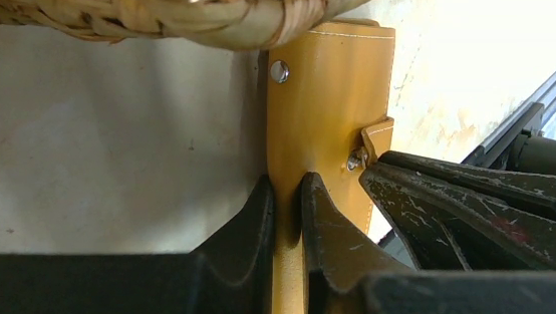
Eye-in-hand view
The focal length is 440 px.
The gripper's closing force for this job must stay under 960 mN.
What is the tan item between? The tan item is between the two dark gripper fingers at the bottom of the photo.
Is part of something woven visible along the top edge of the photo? Yes, at the top left.
what is distance of the card holder located at [325, 118] to the camera
(Unit: metres) 0.145
Tell me how far into the scene the point at [111, 73] sits, measured from the camera. (Unit: metres) 0.102
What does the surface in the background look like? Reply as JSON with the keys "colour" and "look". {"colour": "pale, off-white", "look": "speckled with small marks"}
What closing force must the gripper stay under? The gripper must stay under 960 mN.
Please determine whether the point at [142, 41] is closer to the camera than the point at [199, 155]. (Y/N) Y
